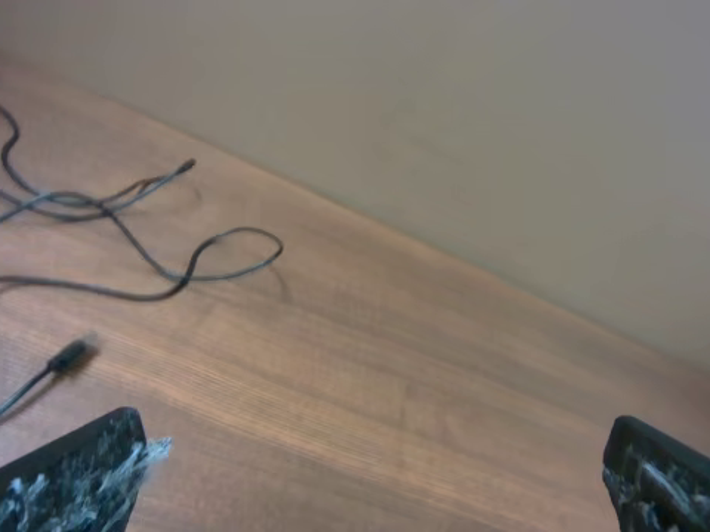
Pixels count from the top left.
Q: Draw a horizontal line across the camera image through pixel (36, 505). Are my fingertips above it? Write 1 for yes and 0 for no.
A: 1.
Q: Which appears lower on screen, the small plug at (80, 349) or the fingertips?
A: In the camera image, the fingertips appear lower than the small plug at (80, 349).
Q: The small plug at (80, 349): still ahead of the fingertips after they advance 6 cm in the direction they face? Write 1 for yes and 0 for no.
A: 1
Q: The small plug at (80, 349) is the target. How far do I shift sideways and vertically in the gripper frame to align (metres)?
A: It's 0.178 m left and 0.095 m down in the gripper's frame.
